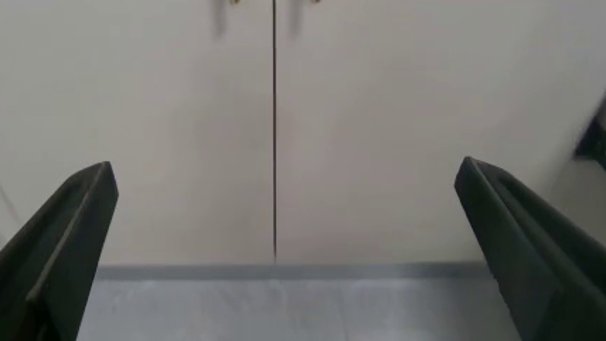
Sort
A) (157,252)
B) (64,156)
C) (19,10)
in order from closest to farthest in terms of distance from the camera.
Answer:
(19,10)
(64,156)
(157,252)

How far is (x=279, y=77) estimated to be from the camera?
54.8 cm

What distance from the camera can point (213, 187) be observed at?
664mm

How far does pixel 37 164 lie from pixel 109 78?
19.0cm

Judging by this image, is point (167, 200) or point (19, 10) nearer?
point (19, 10)

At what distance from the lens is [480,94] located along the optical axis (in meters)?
0.589

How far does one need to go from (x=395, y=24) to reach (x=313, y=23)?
8.9 cm

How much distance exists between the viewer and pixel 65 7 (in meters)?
0.466

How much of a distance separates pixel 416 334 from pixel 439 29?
0.557 metres

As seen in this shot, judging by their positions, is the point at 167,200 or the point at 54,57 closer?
the point at 54,57

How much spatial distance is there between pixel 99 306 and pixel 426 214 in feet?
2.059

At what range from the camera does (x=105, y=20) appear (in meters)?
0.480

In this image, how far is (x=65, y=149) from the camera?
592 mm

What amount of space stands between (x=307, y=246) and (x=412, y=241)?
0.578 feet

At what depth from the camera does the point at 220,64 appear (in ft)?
1.734

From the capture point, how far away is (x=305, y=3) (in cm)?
49.1

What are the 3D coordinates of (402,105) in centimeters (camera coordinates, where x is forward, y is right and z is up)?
(59.2, 12.2, 8.1)

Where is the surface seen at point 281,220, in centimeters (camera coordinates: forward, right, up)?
(72.7, -3.7, -7.9)

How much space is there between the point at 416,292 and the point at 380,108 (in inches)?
18.22

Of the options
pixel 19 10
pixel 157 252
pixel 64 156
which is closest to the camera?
pixel 19 10

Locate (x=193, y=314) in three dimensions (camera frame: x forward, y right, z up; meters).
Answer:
(0.846, -0.210, -0.275)

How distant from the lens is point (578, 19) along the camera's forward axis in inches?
20.97
